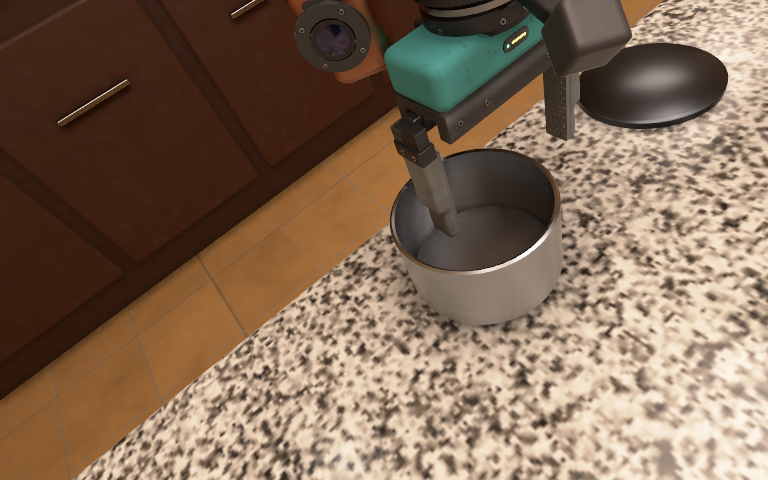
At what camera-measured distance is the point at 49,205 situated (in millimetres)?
1350

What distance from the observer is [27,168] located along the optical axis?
126.5cm

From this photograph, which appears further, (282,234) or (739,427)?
(282,234)

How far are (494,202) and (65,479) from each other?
1498mm

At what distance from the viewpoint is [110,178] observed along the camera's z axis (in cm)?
140.1

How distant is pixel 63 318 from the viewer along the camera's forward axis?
1.54m

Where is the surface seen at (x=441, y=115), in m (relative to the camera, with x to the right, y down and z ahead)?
(0.031, -0.067, 0.247)

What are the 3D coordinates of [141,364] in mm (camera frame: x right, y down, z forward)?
(-772, 396, 1462)

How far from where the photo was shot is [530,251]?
0.28 metres

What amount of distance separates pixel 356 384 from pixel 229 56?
1.37 metres

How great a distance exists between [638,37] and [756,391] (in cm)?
38.0

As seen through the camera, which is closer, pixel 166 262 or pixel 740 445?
pixel 740 445

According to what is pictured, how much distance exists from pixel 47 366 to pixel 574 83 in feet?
6.22

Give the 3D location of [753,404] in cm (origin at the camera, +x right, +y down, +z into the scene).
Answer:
(20.3, 9.0, 25.2)

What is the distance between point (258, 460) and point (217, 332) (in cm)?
121.8

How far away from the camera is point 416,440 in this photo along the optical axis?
29.5cm

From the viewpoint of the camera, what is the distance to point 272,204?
5.820 ft

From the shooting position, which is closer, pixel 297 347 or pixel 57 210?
pixel 297 347

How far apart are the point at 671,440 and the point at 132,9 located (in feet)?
4.83

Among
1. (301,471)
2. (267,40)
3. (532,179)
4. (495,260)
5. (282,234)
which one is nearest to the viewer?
(301,471)

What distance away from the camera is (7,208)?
50.51 inches

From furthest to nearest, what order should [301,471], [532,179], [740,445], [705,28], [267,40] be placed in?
1. [267,40]
2. [705,28]
3. [532,179]
4. [301,471]
5. [740,445]

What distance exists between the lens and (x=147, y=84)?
1.33 metres
